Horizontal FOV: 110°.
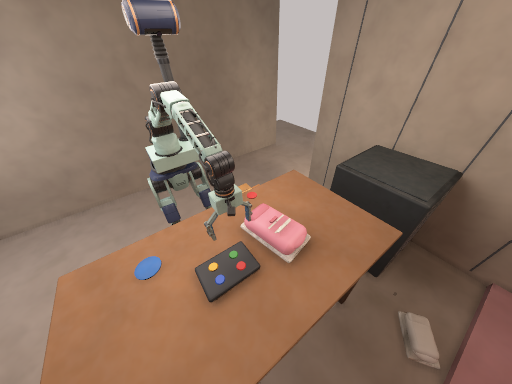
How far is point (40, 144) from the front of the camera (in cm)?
173.5

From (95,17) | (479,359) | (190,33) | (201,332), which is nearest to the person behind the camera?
(201,332)

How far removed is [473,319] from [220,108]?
311.2cm

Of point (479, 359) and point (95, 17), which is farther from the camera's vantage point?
point (95, 17)

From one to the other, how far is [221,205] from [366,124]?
164.8 cm

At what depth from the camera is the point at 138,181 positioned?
94.98 inches

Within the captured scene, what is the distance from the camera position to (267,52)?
2.55 metres

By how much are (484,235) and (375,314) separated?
94.2 cm

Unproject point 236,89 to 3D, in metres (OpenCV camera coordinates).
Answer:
(-0.275, -1.445, 2.556)

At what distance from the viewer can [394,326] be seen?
119.8cm

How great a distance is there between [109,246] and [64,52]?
5.766 ft

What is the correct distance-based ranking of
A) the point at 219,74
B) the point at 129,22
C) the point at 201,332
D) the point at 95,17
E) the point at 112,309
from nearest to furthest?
the point at 201,332 < the point at 112,309 < the point at 129,22 < the point at 95,17 < the point at 219,74

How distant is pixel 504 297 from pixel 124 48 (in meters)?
3.68

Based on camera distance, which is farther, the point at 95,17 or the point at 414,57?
the point at 95,17

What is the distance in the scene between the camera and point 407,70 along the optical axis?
126.2cm

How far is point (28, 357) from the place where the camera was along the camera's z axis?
3.782ft

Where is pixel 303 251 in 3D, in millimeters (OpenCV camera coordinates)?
(201, 252, 768)

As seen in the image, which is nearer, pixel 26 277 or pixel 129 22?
pixel 129 22

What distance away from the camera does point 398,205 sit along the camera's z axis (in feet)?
3.54

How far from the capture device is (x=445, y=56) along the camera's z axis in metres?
1.10

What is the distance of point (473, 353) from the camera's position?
103.7 cm

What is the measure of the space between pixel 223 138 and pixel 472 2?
2492mm

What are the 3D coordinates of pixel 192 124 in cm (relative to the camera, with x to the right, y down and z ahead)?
(-18.9, -20.1, 53.9)
